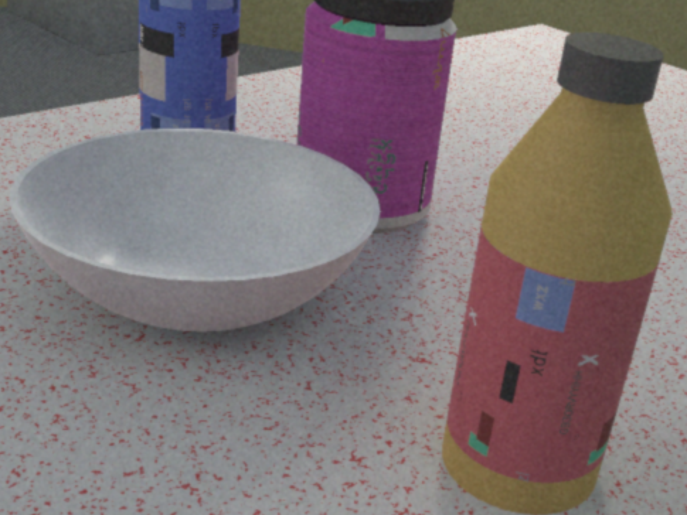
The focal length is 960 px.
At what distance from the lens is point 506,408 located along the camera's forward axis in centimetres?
31.9

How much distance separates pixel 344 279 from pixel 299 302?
0.074m

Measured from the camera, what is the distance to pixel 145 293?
37.1 cm

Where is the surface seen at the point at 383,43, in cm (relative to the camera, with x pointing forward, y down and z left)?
(46.9, -10.4, -1.9)

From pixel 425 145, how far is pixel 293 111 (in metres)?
0.201

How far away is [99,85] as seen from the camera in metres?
2.842

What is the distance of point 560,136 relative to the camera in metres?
0.289

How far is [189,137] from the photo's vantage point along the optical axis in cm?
49.8

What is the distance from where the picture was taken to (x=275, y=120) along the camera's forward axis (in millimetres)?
665

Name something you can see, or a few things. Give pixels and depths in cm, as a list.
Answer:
- jar (378, 81): 47.8 cm
- bottle (560, 286): 29.3 cm
- bowl (194, 224): 49.3 cm

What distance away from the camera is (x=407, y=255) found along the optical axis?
0.505 meters

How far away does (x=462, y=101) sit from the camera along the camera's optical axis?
0.746 m

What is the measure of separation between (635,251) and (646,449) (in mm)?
120

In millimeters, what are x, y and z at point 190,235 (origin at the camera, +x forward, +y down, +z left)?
(489, -11, 77)

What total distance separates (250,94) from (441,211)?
216mm
